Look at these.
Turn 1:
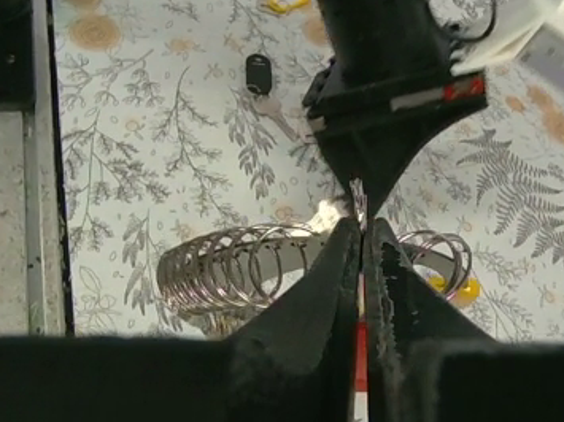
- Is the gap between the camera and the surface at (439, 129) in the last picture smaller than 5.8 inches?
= Nope
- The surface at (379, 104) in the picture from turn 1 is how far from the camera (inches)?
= 12.8
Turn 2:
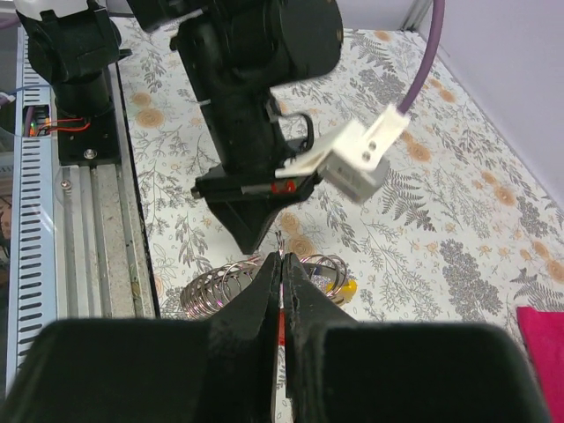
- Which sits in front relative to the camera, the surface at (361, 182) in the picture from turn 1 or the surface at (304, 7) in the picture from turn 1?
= surface at (361, 182) in the picture from turn 1
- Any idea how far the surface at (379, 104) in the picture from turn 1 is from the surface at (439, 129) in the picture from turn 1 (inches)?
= 1.6
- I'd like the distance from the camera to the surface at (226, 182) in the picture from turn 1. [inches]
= 18.7
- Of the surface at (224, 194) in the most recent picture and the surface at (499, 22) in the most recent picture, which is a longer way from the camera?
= surface at (499, 22) in the most recent picture
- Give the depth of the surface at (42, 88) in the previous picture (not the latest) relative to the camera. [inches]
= 18.9
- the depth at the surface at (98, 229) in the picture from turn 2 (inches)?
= 15.6
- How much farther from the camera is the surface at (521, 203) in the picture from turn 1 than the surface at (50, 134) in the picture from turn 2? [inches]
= 3.6
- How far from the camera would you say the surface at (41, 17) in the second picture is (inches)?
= 13.1
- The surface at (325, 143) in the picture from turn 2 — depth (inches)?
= 9.5
